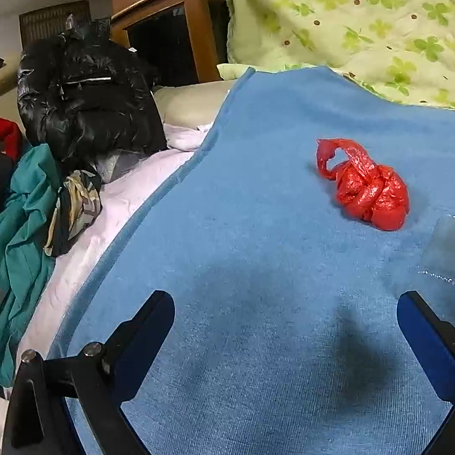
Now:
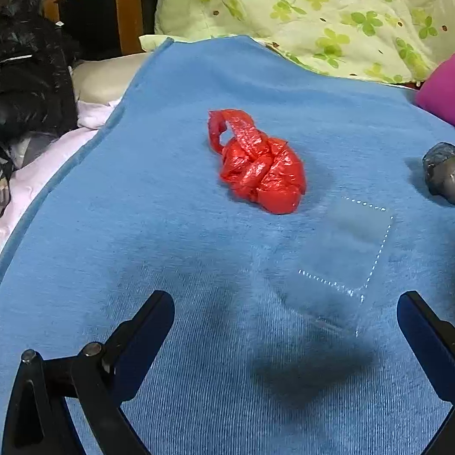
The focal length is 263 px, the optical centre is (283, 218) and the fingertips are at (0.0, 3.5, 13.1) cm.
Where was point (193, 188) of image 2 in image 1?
[306, 208]
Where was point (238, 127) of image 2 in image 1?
[354, 155]
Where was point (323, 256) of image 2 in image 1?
[432, 265]
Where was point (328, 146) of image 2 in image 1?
[419, 171]
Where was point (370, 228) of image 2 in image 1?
out of view
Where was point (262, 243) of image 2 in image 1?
[377, 255]
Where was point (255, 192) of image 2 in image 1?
[370, 211]
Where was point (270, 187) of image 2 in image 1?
[383, 207]
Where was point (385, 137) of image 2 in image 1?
out of view
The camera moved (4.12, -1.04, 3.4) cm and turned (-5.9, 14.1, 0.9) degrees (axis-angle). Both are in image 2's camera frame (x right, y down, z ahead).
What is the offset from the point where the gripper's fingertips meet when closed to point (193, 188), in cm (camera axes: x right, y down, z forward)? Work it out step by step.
In image 1: (306, 208)
Lens distortion: too large to triangulate
Estimated depth: about 23.5 cm
Right of the camera: about -8.4 cm
Down from the camera: about -2.7 cm
Offset = (right, down, depth) - fingertips = (-8.4, -2.7, 23.5) - (0.0, 3.5, 13.1) = (-8.4, -6.2, 10.4) cm
Between the fingers? no
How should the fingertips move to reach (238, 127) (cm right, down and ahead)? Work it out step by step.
In image 1: (354, 155)
Lens distortion: too large to triangulate
Estimated depth: about 20.2 cm
Right of the camera: about -3.7 cm
Down from the camera: about -7.3 cm
Offset = (right, down, depth) - fingertips = (-3.7, -7.3, 20.2) - (0.0, 3.5, 13.1) = (-3.7, -10.8, 7.1) cm
Between the fingers? no
